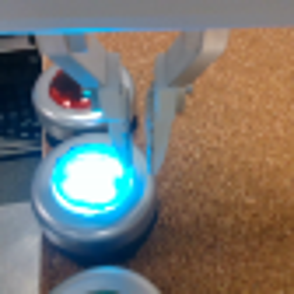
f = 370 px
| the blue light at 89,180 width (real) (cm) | 4.0 |
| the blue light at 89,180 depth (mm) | 193 |
